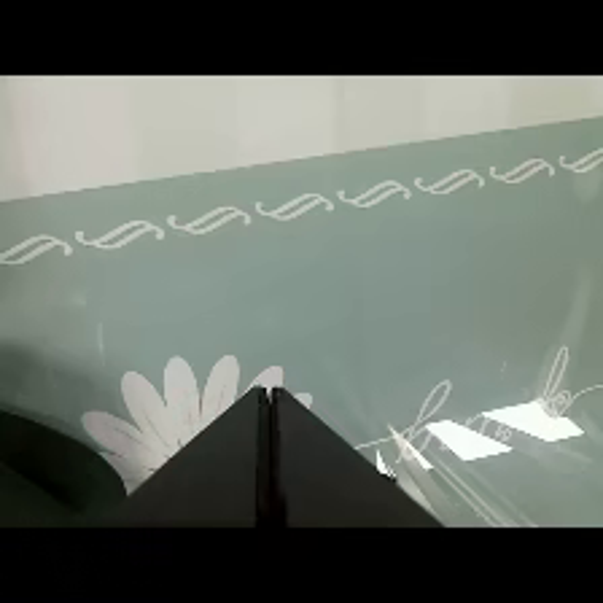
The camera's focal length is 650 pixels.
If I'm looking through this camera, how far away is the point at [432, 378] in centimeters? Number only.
29.9

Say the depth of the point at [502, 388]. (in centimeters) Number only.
31.1

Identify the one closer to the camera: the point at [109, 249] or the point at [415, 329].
point at [109, 249]

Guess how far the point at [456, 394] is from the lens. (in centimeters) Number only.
30.5

